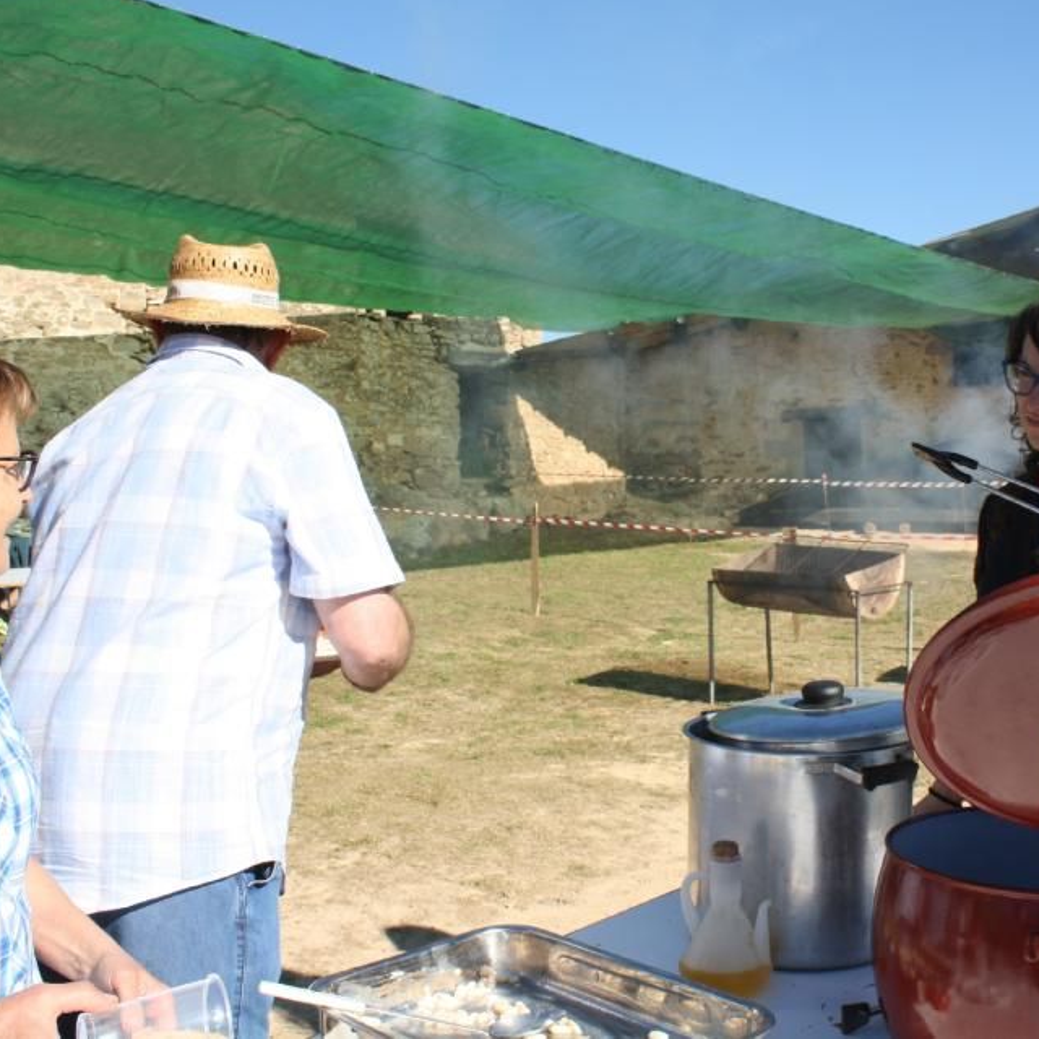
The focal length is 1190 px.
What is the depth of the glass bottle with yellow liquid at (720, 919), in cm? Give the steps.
Edges: (732, 840), (725, 993)
Real span: about 22.2 cm
Span in the image = sqrt((732 - 725)^2 + (993 - 840)^2) = 153 px
Distance = focal length * real span / span in the image = 1190 * 22.2 / 153 = 172.7 cm
